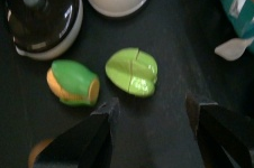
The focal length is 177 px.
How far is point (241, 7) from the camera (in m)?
0.235
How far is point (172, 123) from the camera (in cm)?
25.1
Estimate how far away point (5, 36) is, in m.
0.296
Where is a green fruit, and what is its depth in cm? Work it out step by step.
Pixel: (135, 71)
Endpoints: (109, 59), (155, 82)
Size in pixels = √((155 - 109)² + (82 - 59)²) = 51 px
Real size ≈ 7.0 cm
Distance from the camera = focal length · real size / size in pixels = 177 · 7.0 / 51 = 24.3 cm
